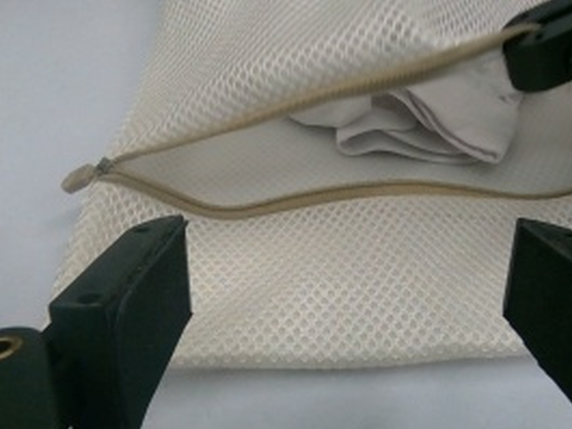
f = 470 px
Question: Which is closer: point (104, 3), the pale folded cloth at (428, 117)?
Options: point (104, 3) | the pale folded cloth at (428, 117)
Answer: the pale folded cloth at (428, 117)

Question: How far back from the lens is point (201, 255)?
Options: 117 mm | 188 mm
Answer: 188 mm

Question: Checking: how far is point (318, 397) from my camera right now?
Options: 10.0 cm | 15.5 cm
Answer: 15.5 cm

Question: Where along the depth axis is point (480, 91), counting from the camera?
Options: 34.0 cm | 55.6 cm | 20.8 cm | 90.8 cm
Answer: 20.8 cm

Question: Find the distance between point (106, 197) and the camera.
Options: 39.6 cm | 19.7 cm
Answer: 19.7 cm

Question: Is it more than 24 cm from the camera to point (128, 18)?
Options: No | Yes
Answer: Yes

